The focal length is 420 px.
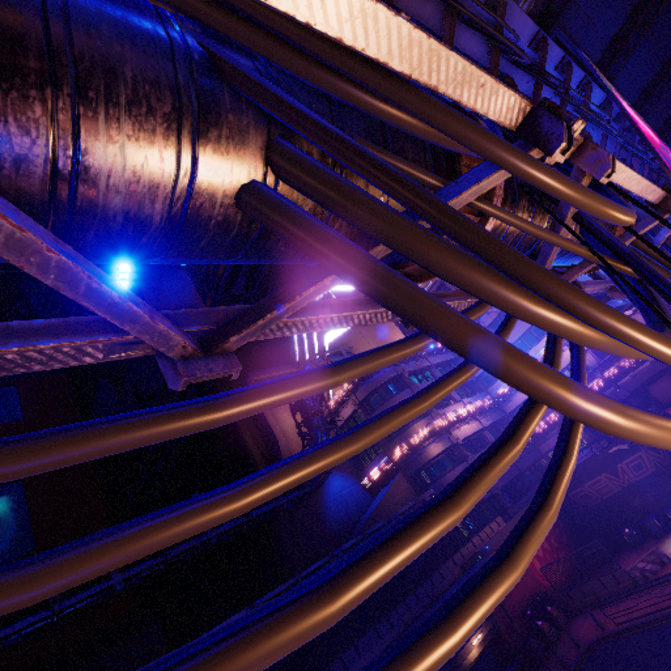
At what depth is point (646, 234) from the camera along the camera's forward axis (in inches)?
343

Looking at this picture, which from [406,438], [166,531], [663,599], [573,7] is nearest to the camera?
[166,531]

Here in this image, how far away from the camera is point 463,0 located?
7008 mm

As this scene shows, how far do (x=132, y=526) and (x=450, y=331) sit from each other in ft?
5.30

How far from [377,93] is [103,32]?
1.26 metres

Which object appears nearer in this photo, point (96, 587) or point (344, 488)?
point (96, 587)

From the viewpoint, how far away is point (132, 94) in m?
1.68

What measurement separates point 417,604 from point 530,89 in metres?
25.9

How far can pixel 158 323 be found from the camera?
2.08m

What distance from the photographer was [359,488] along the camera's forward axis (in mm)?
39749

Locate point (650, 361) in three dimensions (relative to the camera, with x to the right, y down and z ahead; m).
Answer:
(25.41, 2.03, 34.59)

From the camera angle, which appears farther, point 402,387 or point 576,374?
point 402,387

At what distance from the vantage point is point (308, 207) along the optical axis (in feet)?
8.31

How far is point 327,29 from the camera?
162 cm

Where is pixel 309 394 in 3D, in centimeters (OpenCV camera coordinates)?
(-13, 28, 205)

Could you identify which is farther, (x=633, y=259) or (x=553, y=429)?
(x=553, y=429)

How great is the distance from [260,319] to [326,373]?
0.65 m

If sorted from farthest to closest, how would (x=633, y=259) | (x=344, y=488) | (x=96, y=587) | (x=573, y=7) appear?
1. (x=344, y=488)
2. (x=96, y=587)
3. (x=573, y=7)
4. (x=633, y=259)

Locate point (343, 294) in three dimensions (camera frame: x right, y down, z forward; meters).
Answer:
(0.85, -4.56, 46.11)

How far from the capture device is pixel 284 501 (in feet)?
89.4

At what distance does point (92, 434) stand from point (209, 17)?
2004 millimetres

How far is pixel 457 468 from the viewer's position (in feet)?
115

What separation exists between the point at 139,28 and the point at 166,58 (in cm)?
15
